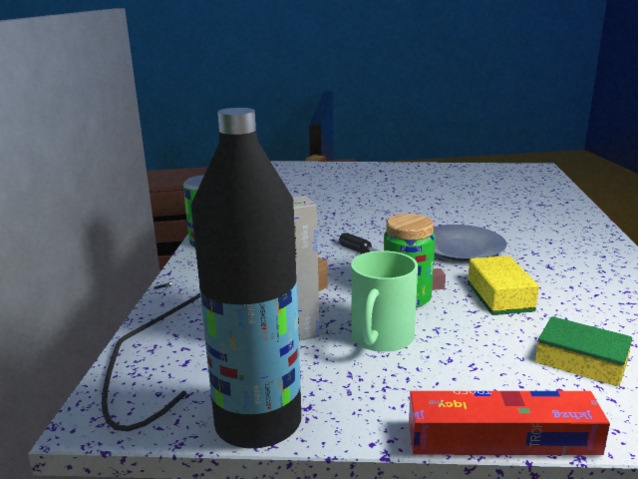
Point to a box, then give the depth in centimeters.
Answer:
[506, 422], 55.3 centimeters

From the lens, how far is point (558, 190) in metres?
1.282

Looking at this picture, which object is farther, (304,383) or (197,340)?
(197,340)

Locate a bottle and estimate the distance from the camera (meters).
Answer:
(248, 288), 0.522 meters

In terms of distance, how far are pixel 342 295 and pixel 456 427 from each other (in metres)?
0.336

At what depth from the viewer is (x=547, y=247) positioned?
1005mm

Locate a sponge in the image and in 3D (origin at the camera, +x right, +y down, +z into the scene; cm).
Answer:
(502,285), at (24.1, 6.1, 79.5)

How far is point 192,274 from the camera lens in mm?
940

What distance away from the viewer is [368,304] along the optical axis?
68.1 centimetres

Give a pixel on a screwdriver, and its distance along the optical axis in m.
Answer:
[356,243], 0.995 m

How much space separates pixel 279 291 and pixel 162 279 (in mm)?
437

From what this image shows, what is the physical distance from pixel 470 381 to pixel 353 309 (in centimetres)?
16.0

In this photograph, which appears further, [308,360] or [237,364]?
[308,360]

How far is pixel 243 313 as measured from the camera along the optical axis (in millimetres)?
531

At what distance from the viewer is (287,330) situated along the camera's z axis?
0.558m

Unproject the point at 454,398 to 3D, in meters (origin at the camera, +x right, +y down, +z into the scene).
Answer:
(0.130, 0.153, 0.586)

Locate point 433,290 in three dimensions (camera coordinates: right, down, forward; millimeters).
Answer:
(164, 74, 874)

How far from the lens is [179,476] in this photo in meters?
0.592

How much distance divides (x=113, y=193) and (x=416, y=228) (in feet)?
2.723

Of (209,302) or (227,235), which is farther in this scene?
(209,302)

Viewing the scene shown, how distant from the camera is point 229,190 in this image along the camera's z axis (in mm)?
500
